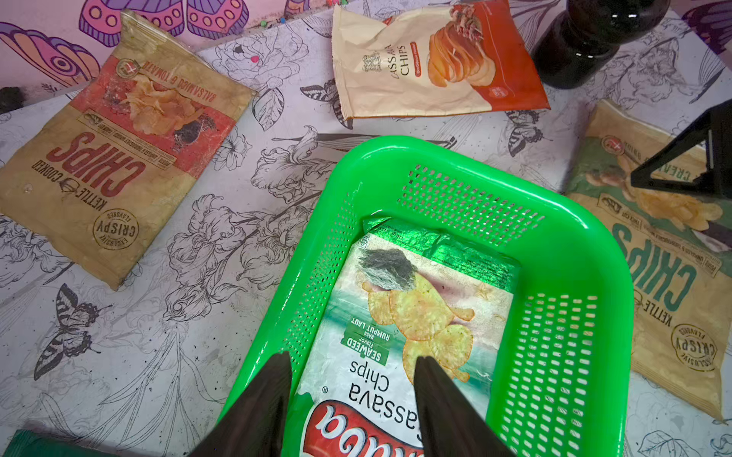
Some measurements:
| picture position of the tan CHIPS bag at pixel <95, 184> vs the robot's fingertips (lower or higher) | higher |
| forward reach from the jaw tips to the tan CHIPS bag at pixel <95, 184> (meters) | 0.230 |
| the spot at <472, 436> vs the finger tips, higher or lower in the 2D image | lower |
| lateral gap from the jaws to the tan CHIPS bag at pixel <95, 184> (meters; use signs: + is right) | -0.308 |
